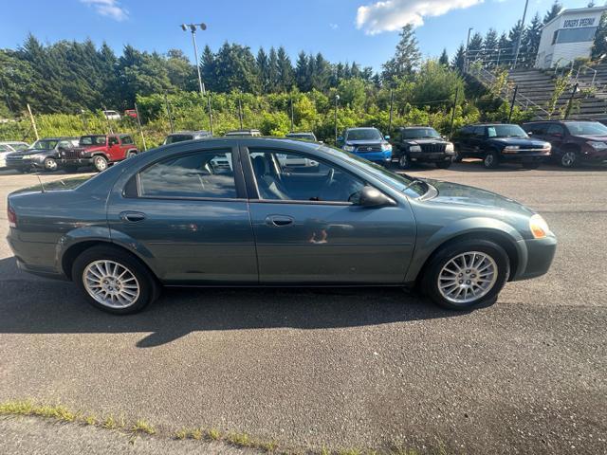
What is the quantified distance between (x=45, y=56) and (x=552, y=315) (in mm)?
69237

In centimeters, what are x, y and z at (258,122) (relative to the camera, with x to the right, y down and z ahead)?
(-322, -748, 2041)

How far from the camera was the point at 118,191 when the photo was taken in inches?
98.7

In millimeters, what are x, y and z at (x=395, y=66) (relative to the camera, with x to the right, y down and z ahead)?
(18717, -32876, 58438)

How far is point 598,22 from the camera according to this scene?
27.4 m

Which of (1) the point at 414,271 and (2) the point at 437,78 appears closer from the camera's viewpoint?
(1) the point at 414,271

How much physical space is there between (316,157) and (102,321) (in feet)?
8.15

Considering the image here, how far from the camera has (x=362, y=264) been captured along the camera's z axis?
2.49 metres

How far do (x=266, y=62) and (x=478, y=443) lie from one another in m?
70.9

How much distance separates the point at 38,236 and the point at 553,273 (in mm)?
5298

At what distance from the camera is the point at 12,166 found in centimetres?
1452

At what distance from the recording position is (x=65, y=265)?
2.70 m

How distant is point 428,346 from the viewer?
2.24 meters

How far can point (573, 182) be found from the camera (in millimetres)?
7984

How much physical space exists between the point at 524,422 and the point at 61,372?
10.1 ft

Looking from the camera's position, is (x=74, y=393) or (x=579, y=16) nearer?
(x=74, y=393)

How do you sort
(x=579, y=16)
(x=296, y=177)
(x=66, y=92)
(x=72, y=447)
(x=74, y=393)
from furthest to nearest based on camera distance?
(x=66, y=92)
(x=579, y=16)
(x=296, y=177)
(x=74, y=393)
(x=72, y=447)

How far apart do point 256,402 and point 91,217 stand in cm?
207

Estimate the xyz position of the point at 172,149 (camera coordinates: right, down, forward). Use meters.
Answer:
(-1.19, -0.71, 2.59)

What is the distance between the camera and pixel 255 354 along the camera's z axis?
7.25 feet

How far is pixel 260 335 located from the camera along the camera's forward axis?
2420mm

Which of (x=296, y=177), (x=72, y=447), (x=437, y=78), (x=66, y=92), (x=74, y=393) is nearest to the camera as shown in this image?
(x=72, y=447)

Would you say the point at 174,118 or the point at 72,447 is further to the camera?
the point at 174,118
